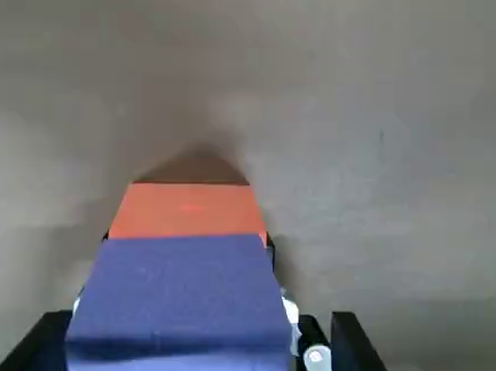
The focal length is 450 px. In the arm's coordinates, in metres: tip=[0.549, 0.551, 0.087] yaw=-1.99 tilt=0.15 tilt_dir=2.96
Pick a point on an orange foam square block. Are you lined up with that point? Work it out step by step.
Orange foam square block: pixel (186, 208)
Going straight down, the gripper lands at: (204, 315)
Error right in the picture ~ -0.008 m
Error up in the picture ~ 0.024 m
Picture right, in the arm's axes = (cos(yaw), sin(yaw)) = (cos(-1.99), sin(-1.99)) = (-0.407, -0.913)
Picture up, in the arm's axes = (-sin(yaw), cos(yaw)) = (0.913, -0.407)
Move = error right * picture right + error up * picture up = -0.008 * (-0.407, -0.913) + 0.024 * (0.913, -0.407) = (0.025, -0.002) m
New position = tip + move = (0.549, 0.551) + (0.025, -0.002) = (0.574, 0.549) m
Distance to move = sqrt(0.025**2 + (-0.002)**2) = 0.025 m
Lined up (within 0.02 m)? 0.025 >= 0.02, so no
